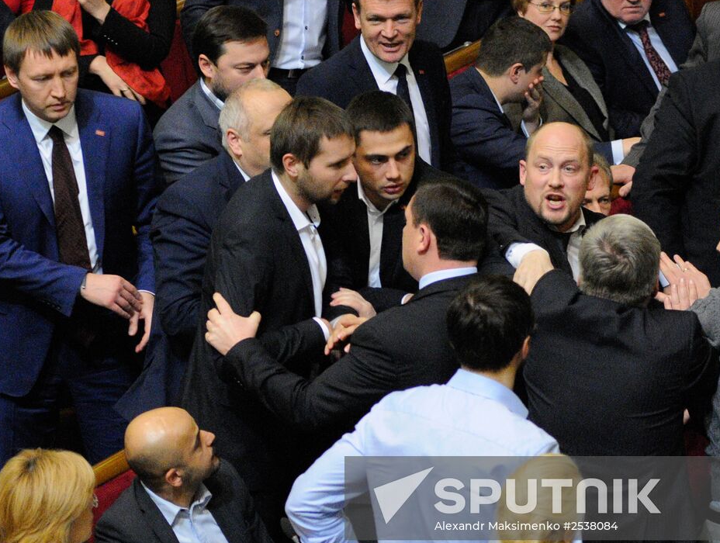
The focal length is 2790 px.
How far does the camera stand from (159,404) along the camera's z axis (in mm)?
7170

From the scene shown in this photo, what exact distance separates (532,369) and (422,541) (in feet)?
2.16

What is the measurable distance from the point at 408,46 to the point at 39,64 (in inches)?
56.4

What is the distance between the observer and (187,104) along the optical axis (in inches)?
318

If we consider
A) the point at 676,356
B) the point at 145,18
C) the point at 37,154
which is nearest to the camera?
the point at 676,356

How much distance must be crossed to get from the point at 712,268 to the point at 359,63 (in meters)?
1.21

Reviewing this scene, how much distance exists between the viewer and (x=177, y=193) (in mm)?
7033

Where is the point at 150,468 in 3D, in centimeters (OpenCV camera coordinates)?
(-44, 41, 588)

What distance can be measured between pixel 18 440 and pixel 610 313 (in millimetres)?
2530

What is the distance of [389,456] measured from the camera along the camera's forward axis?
523 centimetres

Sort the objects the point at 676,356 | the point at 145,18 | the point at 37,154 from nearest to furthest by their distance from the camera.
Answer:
the point at 676,356
the point at 37,154
the point at 145,18

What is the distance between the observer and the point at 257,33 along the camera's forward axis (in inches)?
316

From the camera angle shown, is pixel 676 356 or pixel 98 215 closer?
pixel 676 356

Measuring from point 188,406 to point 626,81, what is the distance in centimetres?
361

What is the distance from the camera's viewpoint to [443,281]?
585 centimetres

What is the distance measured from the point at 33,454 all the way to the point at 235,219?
1.16 meters

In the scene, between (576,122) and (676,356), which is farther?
(576,122)

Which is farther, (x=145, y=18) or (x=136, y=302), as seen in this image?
(x=145, y=18)

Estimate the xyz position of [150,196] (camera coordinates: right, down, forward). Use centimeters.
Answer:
(-59, -21, 789)

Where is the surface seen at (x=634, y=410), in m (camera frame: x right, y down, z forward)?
(0.57, 0.29, 5.76)

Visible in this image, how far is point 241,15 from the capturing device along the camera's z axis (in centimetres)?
805

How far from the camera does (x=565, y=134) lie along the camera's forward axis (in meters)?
7.20

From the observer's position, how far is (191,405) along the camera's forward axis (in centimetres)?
664
